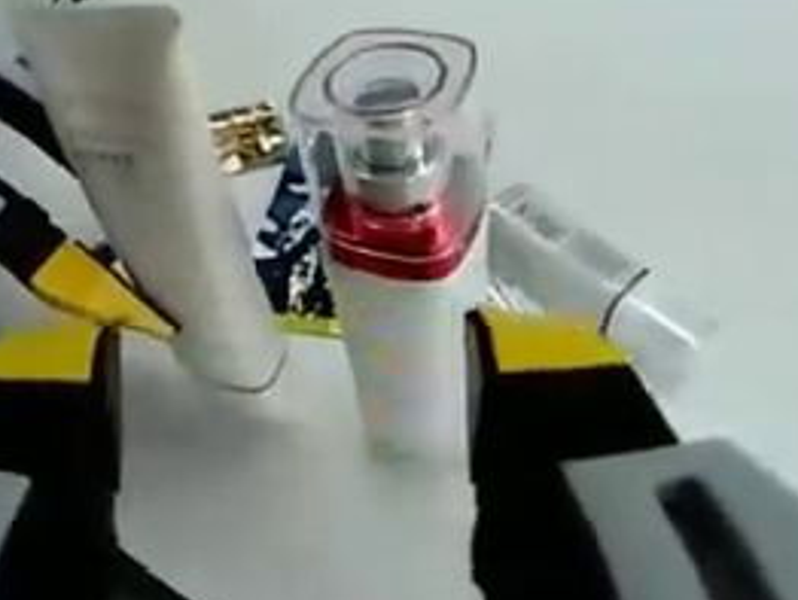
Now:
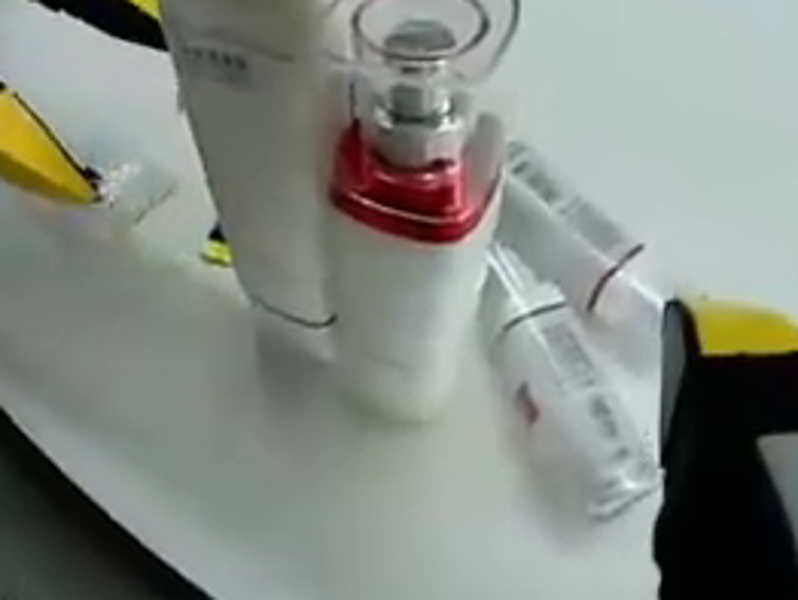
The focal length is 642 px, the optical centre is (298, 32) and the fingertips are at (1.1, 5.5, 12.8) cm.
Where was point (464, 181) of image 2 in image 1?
[446, 220]
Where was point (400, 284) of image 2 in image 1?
[397, 325]
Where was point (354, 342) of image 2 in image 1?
[365, 386]
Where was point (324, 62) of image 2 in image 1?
[305, 126]
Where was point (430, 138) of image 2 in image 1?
[410, 184]
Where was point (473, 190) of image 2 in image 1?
[456, 228]
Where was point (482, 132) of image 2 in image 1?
[457, 172]
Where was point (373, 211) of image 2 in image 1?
[366, 258]
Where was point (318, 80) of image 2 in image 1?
[308, 143]
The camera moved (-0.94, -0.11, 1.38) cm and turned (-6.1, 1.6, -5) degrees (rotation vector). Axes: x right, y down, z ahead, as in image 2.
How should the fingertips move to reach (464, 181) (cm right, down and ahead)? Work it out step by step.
Match in image 1: (446, 220)
Lens distortion: small
With the camera's turn undone = (446, 220) rotated by (6.1, -1.6, 5) degrees = (410, 158)
Shift in x = 410 - 464 = -54 px
Pixels from centre = 410 - 298 = 112 px
Depth = (focal length * move right - pixels from centre * move ahead) / shift = (642 * (-0.94) - 112 * 1.38) / (-54) = (-603.48 - 154.56) / (-54) = -758.04 / (-54) = 14.0 cm
Right of the camera ~ 3.8 cm
Down from the camera ~ 3.4 cm
Offset = (right, down, depth) - fingertips = (3.8, 3.4, 14.0) - (1.1, 5.5, 12.8) = (2.7, -2.1, 1.2) cm
Would closing now pinch that exact spot? no
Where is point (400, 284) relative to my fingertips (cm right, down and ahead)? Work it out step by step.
Match in image 1: (397, 325)
Lens distortion: large, but it mostly cancels out here
With the camera's turn undone = (397, 325) rotated by (6.1, -1.6, 5) degrees = (353, 252)
Shift in x = 353 - 400 = -47 px
Pixels from centre = 353 - 298 = 55 px
Depth = (focal length * move right - pixels from centre * move ahead) / shift = (642 * (-0.94) - 55 * 1.38) / (-47) = (-603.48 - 75.9) / (-47) = -679.38 / (-47) = 14.5 cm
Right of the camera ~ 2.5 cm
Down from the camera ~ 6.0 cm
Offset = (right, down, depth) - fingertips = (2.5, 6.0, 14.5) - (1.1, 5.5, 12.8) = (1.4, 0.5, 1.7) cm
Would closing now pinch that exact spot? no
